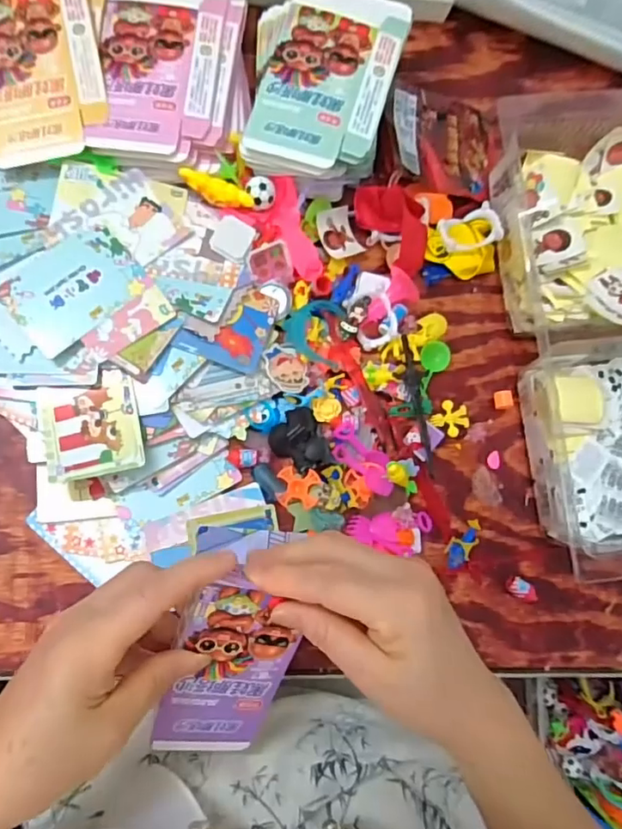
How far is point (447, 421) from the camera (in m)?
0.399
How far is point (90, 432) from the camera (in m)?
0.358
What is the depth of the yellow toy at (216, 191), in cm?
38.9
